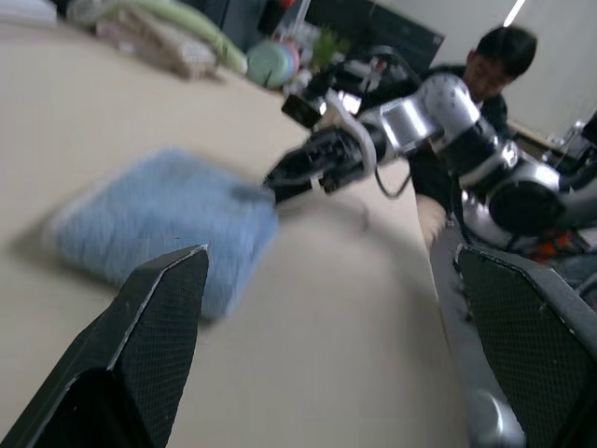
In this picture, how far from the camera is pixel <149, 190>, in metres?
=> Somewhere near 0.250 metres.
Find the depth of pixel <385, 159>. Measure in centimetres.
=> Maybe 36.1 centimetres.
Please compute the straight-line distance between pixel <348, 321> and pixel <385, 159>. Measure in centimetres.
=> I'd say 16.8 centimetres.
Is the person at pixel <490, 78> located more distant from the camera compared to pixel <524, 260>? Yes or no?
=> yes
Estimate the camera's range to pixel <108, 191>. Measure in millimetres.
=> Looks like 232 millimetres.
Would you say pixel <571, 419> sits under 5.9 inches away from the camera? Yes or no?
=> yes
